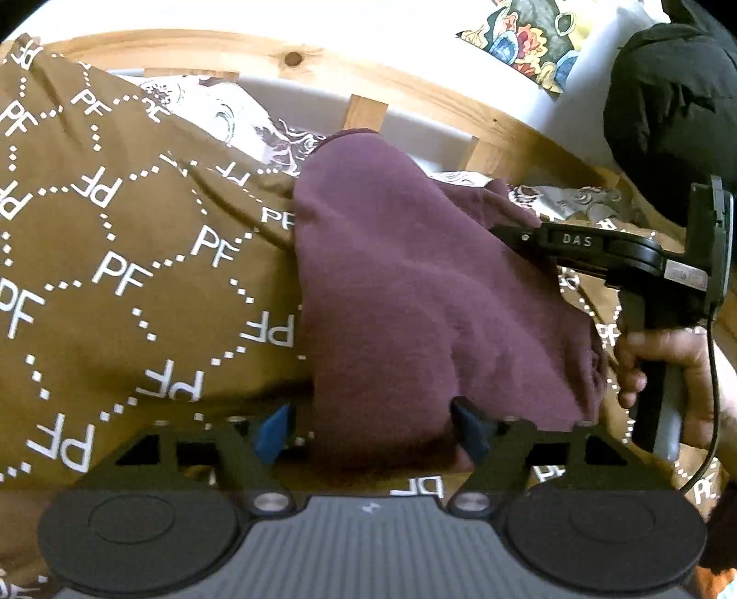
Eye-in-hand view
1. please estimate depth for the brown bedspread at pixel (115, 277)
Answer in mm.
approx. 155 millimetres
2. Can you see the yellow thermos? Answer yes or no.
no
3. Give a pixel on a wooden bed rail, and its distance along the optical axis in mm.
(415, 88), 358 millimetres
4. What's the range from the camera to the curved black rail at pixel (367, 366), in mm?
I don't see any curved black rail in this image.
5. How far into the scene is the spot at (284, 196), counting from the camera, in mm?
approx. 284 millimetres
